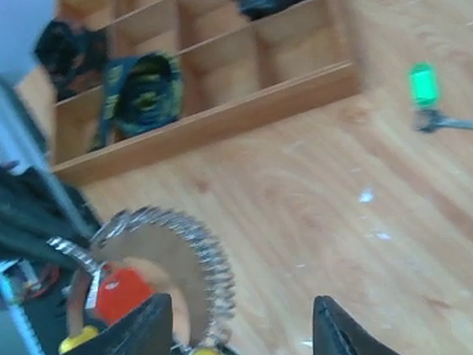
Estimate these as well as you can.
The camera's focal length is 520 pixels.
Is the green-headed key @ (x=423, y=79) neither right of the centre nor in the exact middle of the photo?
no
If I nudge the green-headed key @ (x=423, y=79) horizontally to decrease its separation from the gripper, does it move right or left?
left
